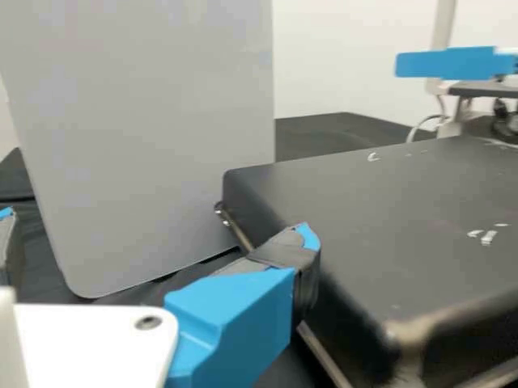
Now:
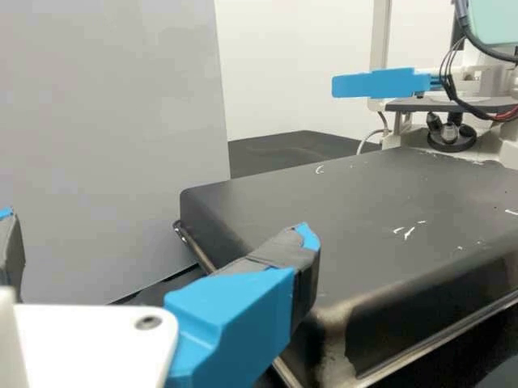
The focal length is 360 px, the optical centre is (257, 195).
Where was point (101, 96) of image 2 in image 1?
[149, 67]
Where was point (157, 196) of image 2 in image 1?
[199, 175]
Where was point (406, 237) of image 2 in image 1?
[486, 242]
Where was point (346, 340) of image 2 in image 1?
[423, 360]
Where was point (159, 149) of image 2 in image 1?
[204, 126]
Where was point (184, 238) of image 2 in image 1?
[225, 221]
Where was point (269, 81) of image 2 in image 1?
[311, 58]
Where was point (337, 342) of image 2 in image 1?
[413, 362]
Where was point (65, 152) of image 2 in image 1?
[110, 125]
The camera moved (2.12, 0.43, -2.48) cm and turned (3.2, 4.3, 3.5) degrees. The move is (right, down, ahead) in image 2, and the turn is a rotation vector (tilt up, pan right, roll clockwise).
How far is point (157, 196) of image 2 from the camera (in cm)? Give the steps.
Same point in image 1: (199, 175)
Lens distortion: small
Corrected for the turn = (199, 175) rotated by (-3.2, -4.3, -3.5) degrees = (170, 199)
Disparity in x = 170 − 157 = 13 px
Pixels from centre = 170 − 257 = -87 px
Depth = (focal length × move right − pixels from centre × move ahead) ÷ disparity = (360 × 2.12 − (-87) × (-2.48)) ÷ 13 = (763.2 − 215.76) ÷ 13 = 547.44 ÷ 13 = 42.1 cm
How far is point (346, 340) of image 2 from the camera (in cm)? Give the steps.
Same point in image 1: (423, 360)
Lens distortion: small
Corrected for the turn = (423, 360) rotated by (-3.2, -4.3, -3.5) degrees = (405, 369)
Disparity in x = 405 − 346 = 59 px
Pixels from centre = 405 − 257 = 148 px
Depth = (focal length × move right − pixels from centre × move ahead) ÷ disparity = (360 × 2.12 − 148 × (-2.48)) ÷ 59 = (763.2 − (-367.04)) ÷ 59 = 1130.24 ÷ 59 = 19.2 cm
